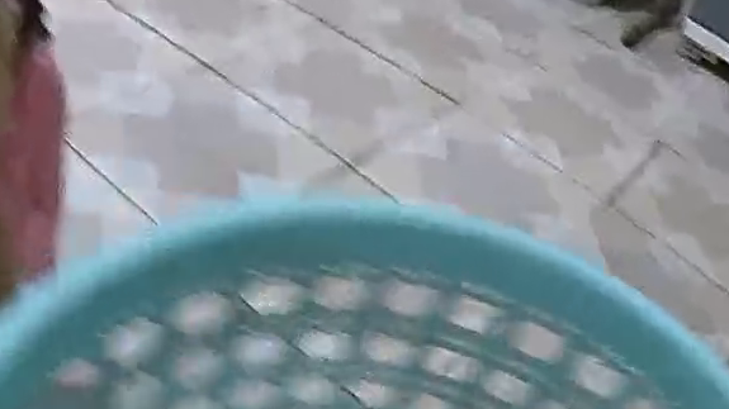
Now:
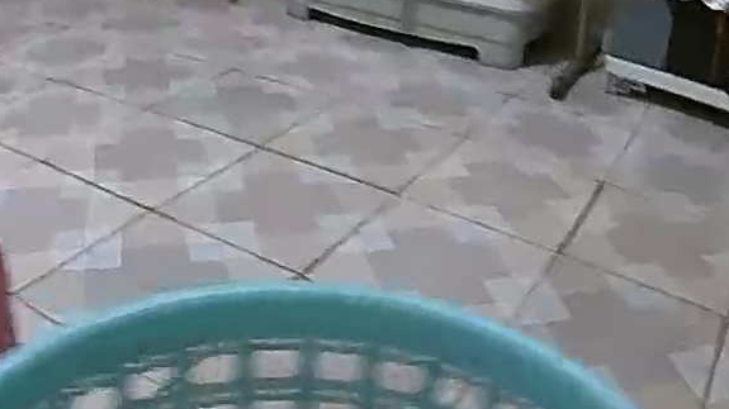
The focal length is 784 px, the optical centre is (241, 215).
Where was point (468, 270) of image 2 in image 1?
[515, 198]
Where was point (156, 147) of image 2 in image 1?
[218, 2]
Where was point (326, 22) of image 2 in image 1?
out of view
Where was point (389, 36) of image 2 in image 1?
out of view
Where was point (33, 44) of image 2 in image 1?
out of view
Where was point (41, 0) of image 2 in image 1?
out of view
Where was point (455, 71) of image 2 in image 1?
out of view
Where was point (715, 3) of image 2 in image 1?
out of view
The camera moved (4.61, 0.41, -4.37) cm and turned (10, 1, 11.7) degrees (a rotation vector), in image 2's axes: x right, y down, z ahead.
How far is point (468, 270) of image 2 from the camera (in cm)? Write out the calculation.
Match in image 1: (515, 198)
Lens distortion: too large to triangulate
Depth by eye ≈ 117.2 cm
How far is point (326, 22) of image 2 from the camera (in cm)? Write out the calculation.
Match in image 1: out of view, so can't triangulate
Depth by eye ≈ 223.1 cm
